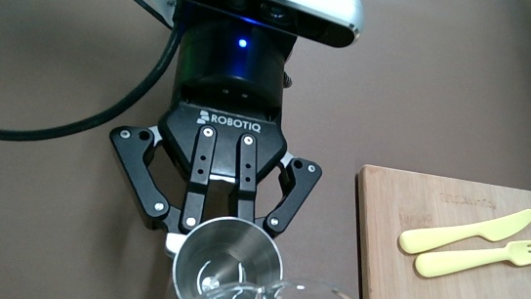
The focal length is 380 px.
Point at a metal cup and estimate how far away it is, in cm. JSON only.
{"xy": [224, 250], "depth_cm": 18.2}
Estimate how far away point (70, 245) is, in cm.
29.3
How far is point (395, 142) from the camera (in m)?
0.425
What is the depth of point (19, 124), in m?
0.320
